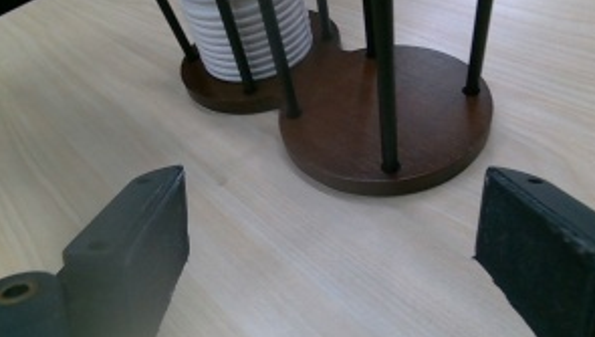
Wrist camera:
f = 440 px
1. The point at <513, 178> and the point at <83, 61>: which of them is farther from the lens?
The point at <83, 61>.
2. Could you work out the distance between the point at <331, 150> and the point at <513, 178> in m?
0.125 metres.
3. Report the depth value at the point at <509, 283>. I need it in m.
0.088 metres.
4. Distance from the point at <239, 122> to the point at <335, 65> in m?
0.066 metres.
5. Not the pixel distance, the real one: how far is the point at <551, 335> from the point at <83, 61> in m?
0.369 metres.
